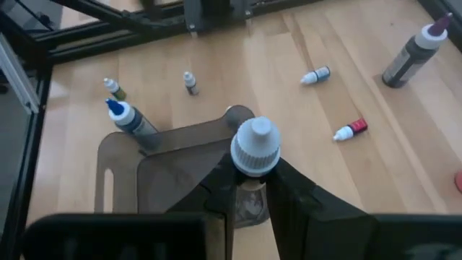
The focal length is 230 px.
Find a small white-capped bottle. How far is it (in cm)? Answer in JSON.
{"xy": [316, 76], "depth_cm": 36.9}
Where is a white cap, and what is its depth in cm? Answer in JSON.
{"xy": [255, 143], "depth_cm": 7.9}
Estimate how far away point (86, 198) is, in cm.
35.0
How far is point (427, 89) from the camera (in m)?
0.353
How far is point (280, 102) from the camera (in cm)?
37.5
